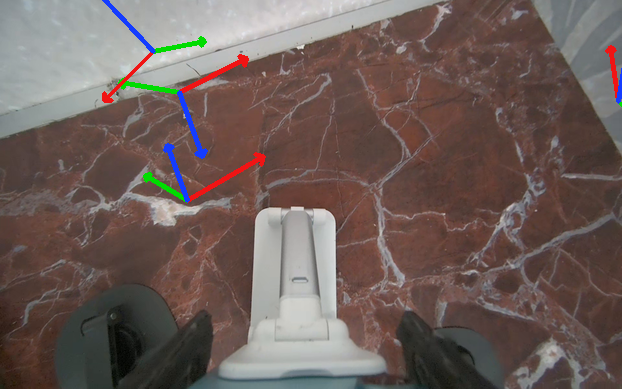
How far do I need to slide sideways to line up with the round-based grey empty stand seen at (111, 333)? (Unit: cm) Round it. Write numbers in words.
thirteen centimetres to the left
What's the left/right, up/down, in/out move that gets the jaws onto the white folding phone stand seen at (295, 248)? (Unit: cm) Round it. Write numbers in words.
zero centimetres to the left, zero centimetres up, four centimetres forward
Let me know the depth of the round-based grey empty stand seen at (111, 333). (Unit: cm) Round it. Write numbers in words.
fifteen centimetres
